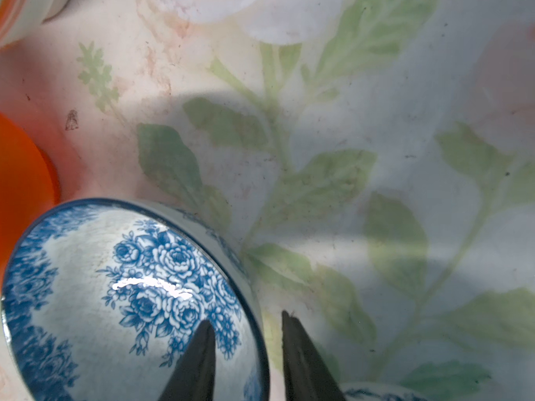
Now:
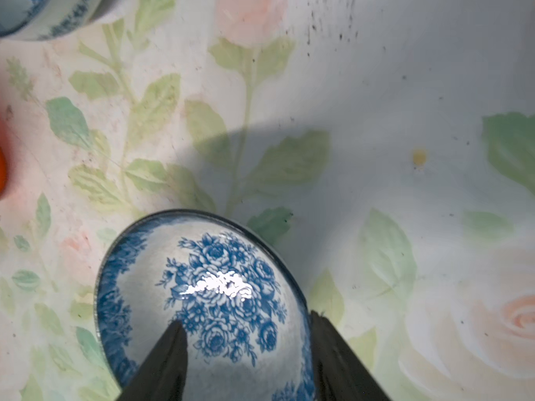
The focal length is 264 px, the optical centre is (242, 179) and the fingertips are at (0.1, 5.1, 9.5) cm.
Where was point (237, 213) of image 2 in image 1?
[407, 352]
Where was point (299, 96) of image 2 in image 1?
out of view
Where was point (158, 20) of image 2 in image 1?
[362, 66]
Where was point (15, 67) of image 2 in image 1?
[93, 60]
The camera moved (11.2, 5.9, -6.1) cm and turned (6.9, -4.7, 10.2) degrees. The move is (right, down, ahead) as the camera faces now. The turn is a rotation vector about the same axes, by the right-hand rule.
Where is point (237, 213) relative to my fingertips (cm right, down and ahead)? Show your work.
Match in image 1: (407, 352)
Lens distortion: small
Corrected for the turn = (407, 352) rotated by (-6.9, 4.7, -10.2) degrees = (492, 375)
Disparity in x = 492 - 237 = 255 px
Pixels from centre = 492 - 242 = 250 px
Depth = (focal length * move right - pixels from centre * move ahead) / disparity = (264 * 11.2 - 250 * (-6.1)) / 255 = (2956.8 - (-1525)) / 255 = 4481.8 / 255 = 17.6 cm
Right of the camera ≈ -0.3 cm
Down from the camera ≈ 2.1 cm
From the fingertips = (right, down, depth) - fingertips = (-0.3, 2.1, 17.6) - (0.1, 5.1, 9.5) = (-0.4, -3.0, 8.1) cm
Between the fingers? no
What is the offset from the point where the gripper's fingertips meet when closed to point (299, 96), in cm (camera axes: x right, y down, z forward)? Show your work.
Match in image 1: out of view, so can't triangulate
Depth by eye ≈ 15.7 cm
Right of the camera ≈ 3.4 cm
Down from the camera ≈ -4.6 cm
From the fingertips = (right, down, depth) - fingertips = (3.4, -4.6, 15.7) - (0.1, 5.1, 9.5) = (3.3, -9.7, 6.2) cm
Between the fingers? no
